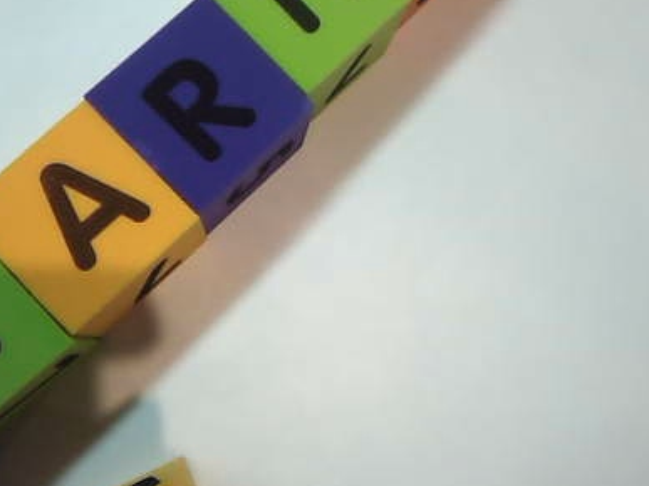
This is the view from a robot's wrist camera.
What depth does the camera see point (205, 409) at? I need it in millimetres. Format: JSON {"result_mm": 270}
Depth estimate for point (141, 466), please. I need it in millimetres. Format: JSON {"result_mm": 265}
please estimate depth for point (351, 314)
I need it in millimetres. Format: JSON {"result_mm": 280}
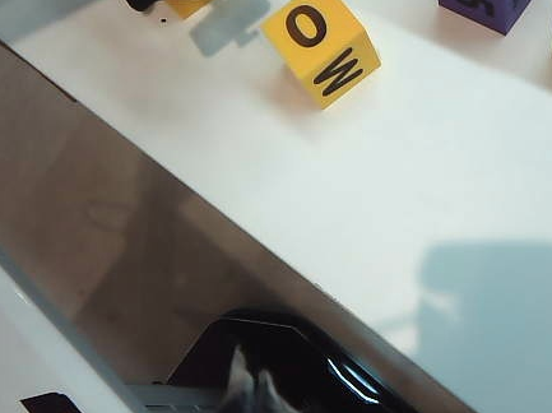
What depth does the camera see the whale cube at (320, 41) at? I need it in millimetres. Format: JSON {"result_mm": 347}
Depth estimate for the dark casing at (301, 402), please. I need it in millimetres. Format: JSON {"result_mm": 1007}
please estimate depth for point (528, 360)
I need it in millimetres. Format: JSON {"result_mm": 317}
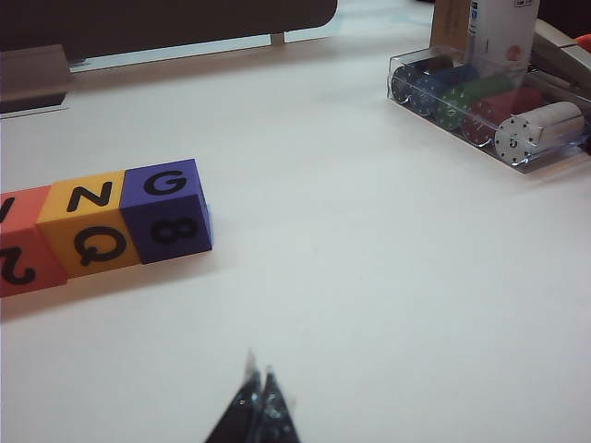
What depth does the camera see the purple end block at (167, 209) at? I need it in millimetres. Format: JSON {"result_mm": 283}
Depth estimate for point (256, 327), please. I need it in millimetres. Format: JSON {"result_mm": 254}
please estimate depth for point (135, 78)
I need it in millimetres. Format: JSON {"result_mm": 630}
